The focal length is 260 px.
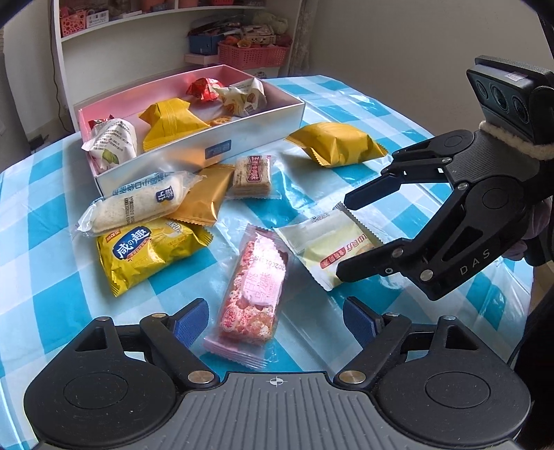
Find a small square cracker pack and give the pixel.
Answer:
(253, 177)

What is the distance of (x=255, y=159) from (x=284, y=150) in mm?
62

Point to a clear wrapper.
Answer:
(255, 293)

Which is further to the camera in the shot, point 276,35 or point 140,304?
point 276,35

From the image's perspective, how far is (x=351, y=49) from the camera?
0.85 meters

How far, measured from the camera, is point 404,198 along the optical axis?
272mm

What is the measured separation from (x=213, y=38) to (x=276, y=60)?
0.31 metres

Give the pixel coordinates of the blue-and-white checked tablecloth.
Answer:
(42, 194)

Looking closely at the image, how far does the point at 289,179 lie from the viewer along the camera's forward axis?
0.26 metres

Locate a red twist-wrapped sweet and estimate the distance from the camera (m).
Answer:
(203, 88), 0.323 m

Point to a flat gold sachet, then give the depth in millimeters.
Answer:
(204, 196), 209 millimeters

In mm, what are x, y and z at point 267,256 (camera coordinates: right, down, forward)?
(-7, 11, 175)

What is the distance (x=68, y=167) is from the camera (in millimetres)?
232

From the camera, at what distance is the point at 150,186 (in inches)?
7.24

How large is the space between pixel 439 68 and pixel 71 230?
109.9cm

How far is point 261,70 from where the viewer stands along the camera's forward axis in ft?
3.23

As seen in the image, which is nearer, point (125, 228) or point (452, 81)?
point (125, 228)

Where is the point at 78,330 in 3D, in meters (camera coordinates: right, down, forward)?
(-0.146, 0.067, 0.139)

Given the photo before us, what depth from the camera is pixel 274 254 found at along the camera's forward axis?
176mm

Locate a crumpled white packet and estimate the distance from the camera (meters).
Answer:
(244, 99), 0.293 meters

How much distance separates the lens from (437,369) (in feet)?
0.18

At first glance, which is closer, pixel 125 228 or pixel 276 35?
pixel 125 228

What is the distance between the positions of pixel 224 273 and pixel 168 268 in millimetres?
44
